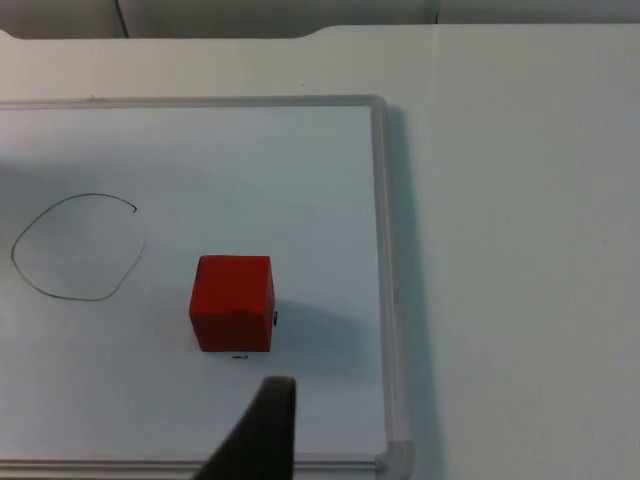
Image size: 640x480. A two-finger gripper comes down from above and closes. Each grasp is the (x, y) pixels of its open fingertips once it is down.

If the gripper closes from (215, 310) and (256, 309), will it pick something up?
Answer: No

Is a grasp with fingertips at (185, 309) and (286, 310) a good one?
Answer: Yes

